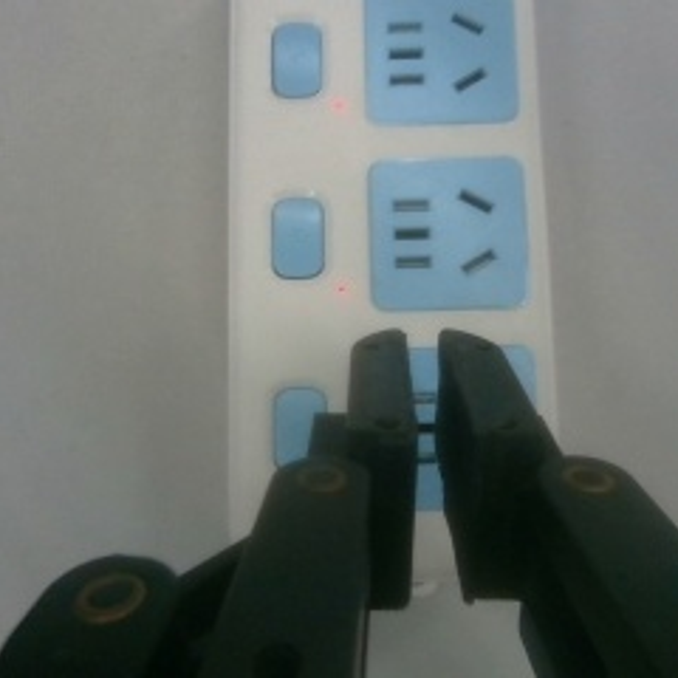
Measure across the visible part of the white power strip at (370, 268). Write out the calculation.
Physical size ≈ 6.9 cm
Opposite edges: (230, 268), (546, 268)
Size in pixels = 546 − 230 = 316 px
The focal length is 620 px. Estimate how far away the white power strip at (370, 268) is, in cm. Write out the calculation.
Distance from the camera = focal length × physical size / size in pixels = 620 × 6.9 / 316 = 13.5 cm
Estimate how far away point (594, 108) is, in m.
0.17
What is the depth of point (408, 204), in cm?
13.5
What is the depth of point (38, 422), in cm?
16.0
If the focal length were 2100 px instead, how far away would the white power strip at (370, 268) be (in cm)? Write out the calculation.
Distance from the camera = focal length × physical size / size in pixels = 2100 × 6.9 / 316 = 45.9 cm
